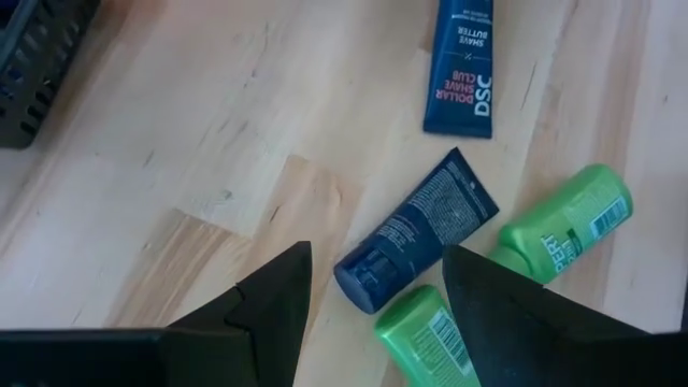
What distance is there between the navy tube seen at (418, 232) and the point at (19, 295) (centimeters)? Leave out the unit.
17.0
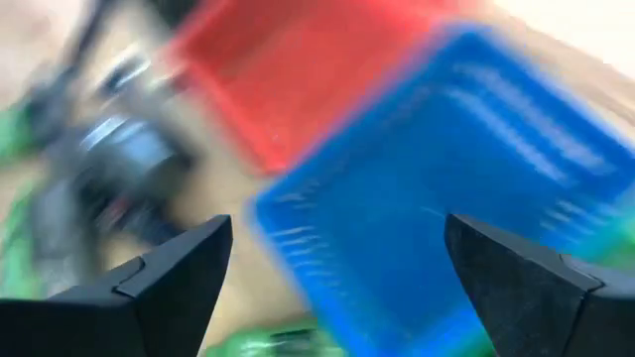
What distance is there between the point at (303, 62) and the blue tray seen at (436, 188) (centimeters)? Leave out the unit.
13.1
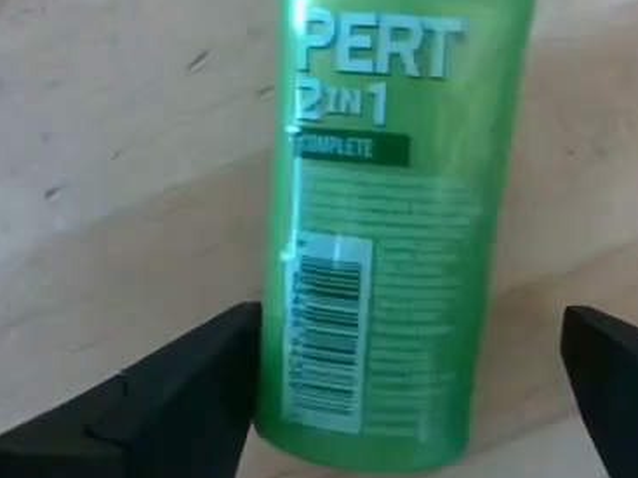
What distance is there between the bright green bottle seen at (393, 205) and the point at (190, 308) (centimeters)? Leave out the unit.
5.0
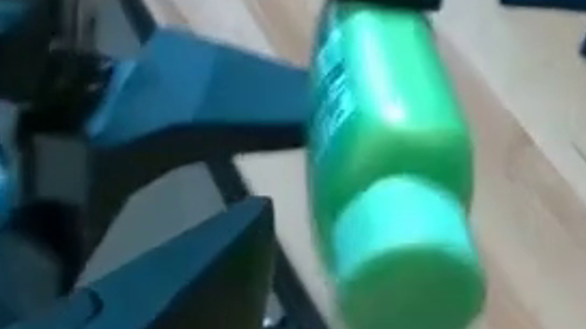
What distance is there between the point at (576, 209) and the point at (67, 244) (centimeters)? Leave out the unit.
17.2
